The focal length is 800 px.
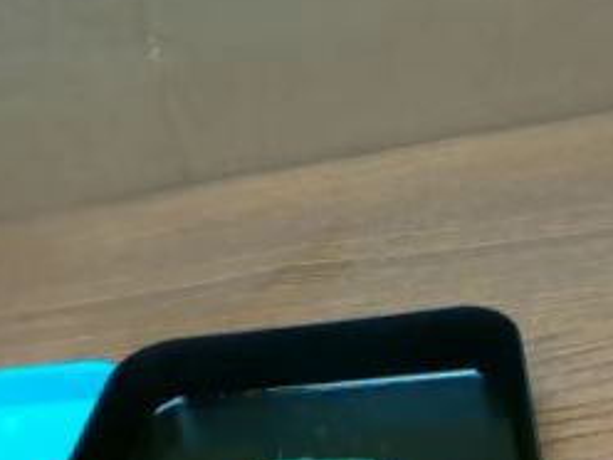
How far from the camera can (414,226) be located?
0.52 metres

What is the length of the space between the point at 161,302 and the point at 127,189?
0.604ft

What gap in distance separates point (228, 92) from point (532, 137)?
0.23 m

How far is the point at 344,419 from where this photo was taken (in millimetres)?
368

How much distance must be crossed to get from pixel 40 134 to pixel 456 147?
0.33 metres

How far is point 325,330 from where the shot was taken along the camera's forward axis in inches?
14.56

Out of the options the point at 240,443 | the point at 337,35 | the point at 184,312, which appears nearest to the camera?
the point at 240,443

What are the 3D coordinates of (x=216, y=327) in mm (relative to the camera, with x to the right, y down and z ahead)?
(-52, 56, 469)

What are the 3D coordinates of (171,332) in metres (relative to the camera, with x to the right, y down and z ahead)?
(-0.079, 0.060, 0.474)

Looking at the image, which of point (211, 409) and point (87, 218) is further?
point (87, 218)

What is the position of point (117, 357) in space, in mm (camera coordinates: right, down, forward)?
(-109, 73, 463)

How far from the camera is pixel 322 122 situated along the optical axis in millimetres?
617

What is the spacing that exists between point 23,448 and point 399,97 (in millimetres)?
357

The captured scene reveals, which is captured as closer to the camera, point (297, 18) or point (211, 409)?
point (211, 409)

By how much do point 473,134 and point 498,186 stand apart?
8.6 cm

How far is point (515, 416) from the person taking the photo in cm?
33.9

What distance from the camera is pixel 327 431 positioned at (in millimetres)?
363

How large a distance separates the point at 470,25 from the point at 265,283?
24.0cm

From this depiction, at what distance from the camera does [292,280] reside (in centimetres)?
49.4

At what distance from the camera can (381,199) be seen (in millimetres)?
559

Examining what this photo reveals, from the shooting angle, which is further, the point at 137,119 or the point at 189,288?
the point at 137,119

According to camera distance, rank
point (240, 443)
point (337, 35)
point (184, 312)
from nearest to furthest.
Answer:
point (240, 443)
point (184, 312)
point (337, 35)

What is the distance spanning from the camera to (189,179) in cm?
65.2
